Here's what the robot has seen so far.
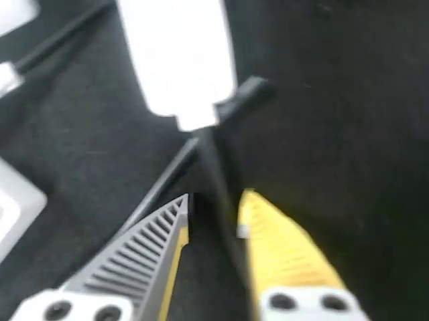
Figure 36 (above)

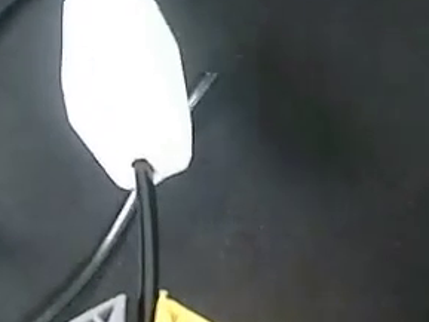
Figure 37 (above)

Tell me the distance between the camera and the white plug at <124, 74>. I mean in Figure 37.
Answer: Approximately 13.4 cm
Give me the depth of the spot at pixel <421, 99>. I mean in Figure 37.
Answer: Approximately 21.9 cm
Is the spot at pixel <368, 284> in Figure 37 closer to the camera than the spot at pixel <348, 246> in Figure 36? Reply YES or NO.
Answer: NO
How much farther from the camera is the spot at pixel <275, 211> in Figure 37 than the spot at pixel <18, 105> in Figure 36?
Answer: 11.0 cm
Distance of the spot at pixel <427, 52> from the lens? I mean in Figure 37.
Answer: Approximately 21.9 cm
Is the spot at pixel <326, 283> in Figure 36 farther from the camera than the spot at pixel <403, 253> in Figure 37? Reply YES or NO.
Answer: NO
